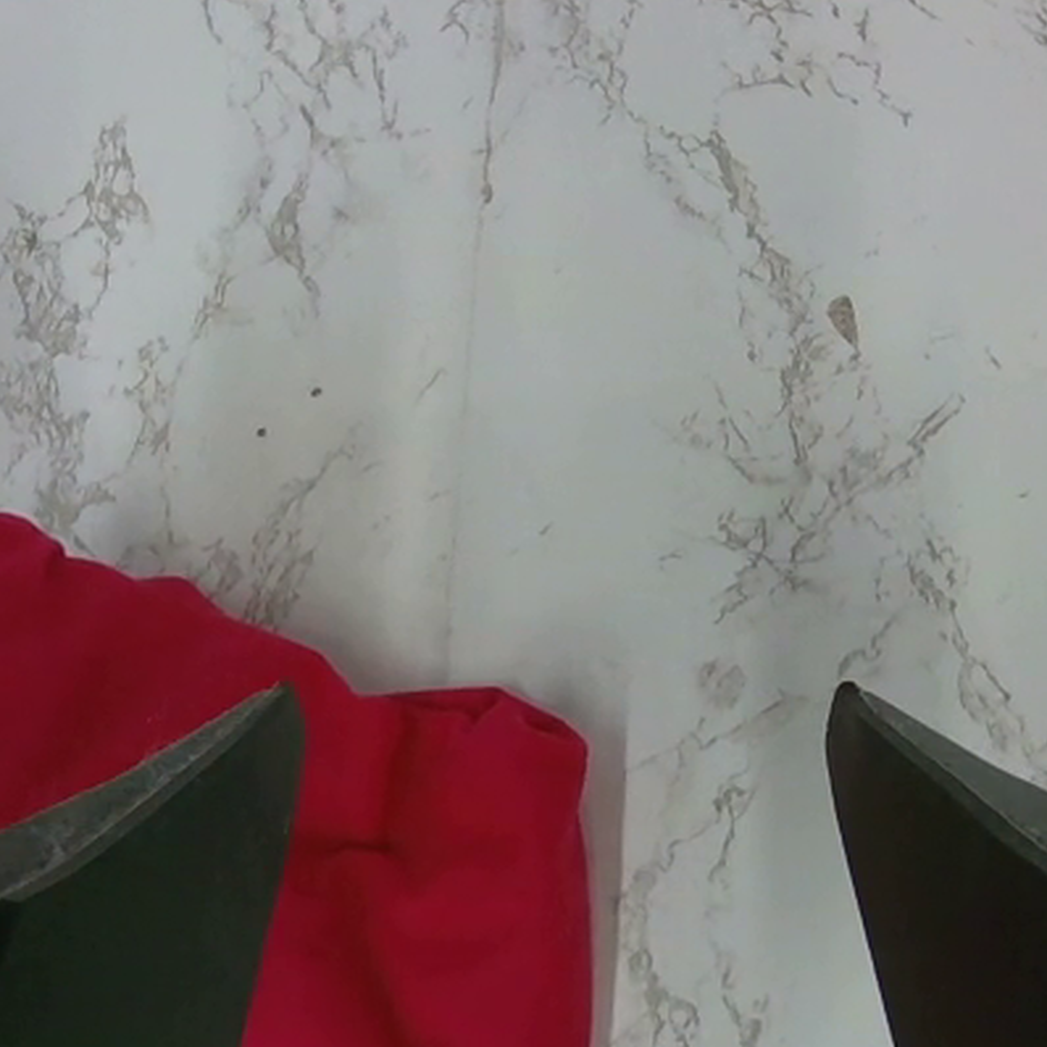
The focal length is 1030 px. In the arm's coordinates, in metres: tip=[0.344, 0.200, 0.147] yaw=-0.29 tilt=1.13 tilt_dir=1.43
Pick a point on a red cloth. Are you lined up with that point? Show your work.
Red cloth: pixel (416, 1037)
Spot straight below the gripper: (718, 766)
Gap right in the image: about -0.073 m
Gap up in the image: about -0.066 m
Image right, in the arm's axes = (cos(yaw), sin(yaw)) = (cos(-0.29), sin(-0.29)) = (0.958, -0.286)
Image up, in the arm's axes = (-sin(yaw), cos(yaw)) = (0.286, 0.958)
Move = gap right * image right + gap up * image up = -0.073 * (0.958, -0.286) + (-0.066) * (0.286, 0.958) = (-0.089, -0.042) m
Goal = tip + move = (0.344, 0.200) + (-0.089, -0.042) = (0.255, 0.158) m
Length of the move = sqrt((-0.089)^2 + (-0.042)^2) = 0.098 m
Lined up (within 0.02 m)? 0.098 >= 0.02, so no
